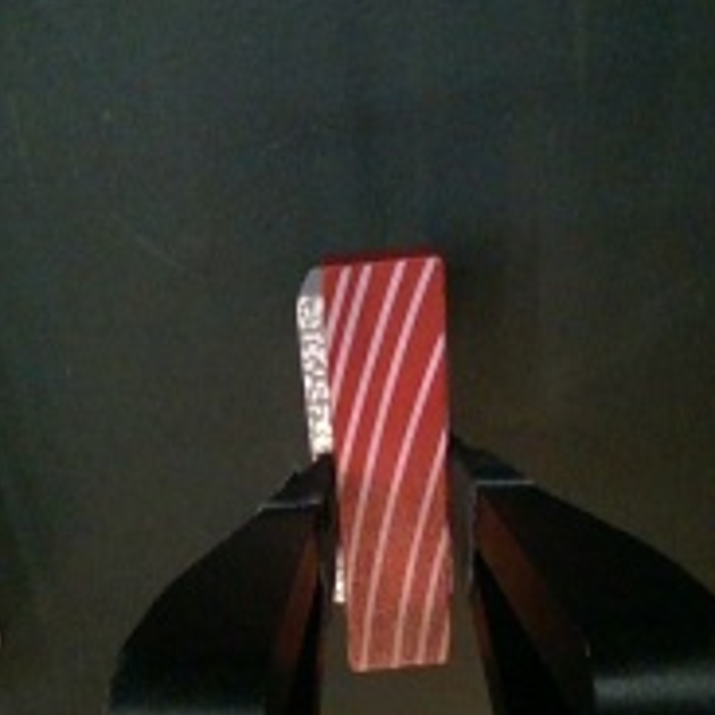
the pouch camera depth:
not found
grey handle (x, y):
no grey handle in this image
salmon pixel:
<388, 455>
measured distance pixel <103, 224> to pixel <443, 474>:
11.0 centimeters
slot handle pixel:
not visible
